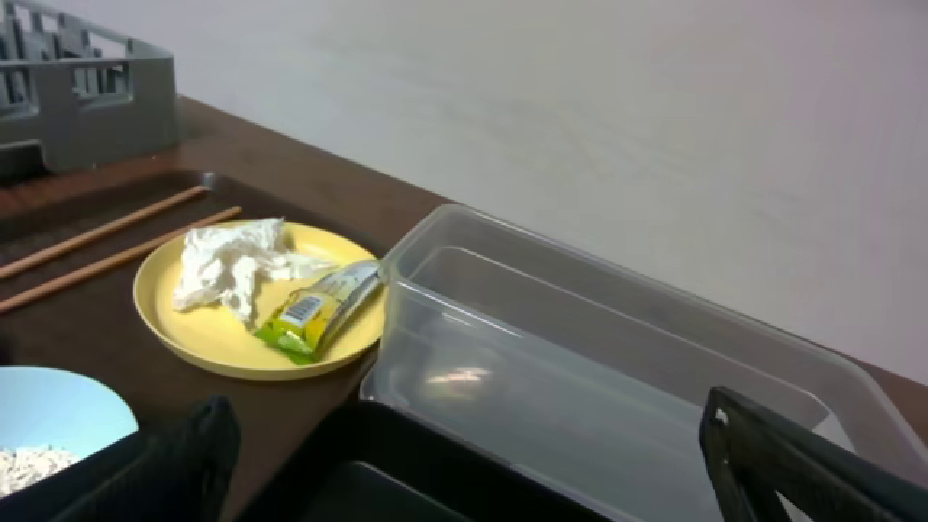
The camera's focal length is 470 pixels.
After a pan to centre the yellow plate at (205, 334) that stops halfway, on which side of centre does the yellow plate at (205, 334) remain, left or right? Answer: left
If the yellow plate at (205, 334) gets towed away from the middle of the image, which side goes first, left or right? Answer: left
